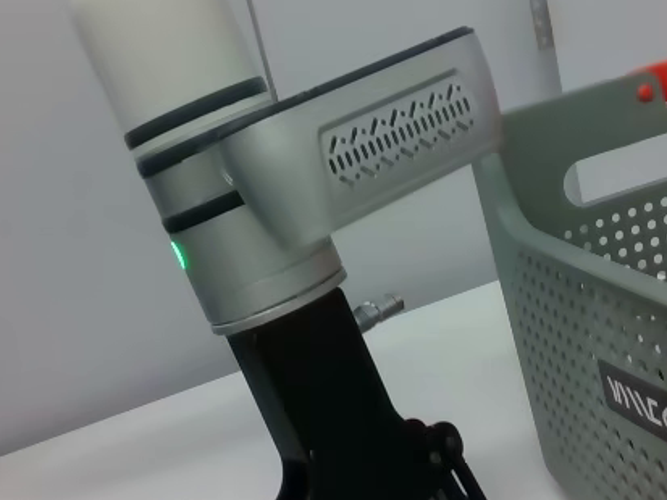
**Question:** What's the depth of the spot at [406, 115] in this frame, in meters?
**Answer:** 0.383 m from the camera.

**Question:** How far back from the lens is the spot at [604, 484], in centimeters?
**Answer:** Roughly 44.6 cm.

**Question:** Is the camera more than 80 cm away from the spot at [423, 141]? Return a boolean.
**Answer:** false

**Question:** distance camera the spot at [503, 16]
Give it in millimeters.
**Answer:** Estimated at 859 mm.

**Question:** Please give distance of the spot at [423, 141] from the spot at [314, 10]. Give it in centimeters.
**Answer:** Straight line: 47.4 cm.

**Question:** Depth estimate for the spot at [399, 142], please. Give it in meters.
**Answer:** The spot at [399, 142] sits about 0.383 m away.

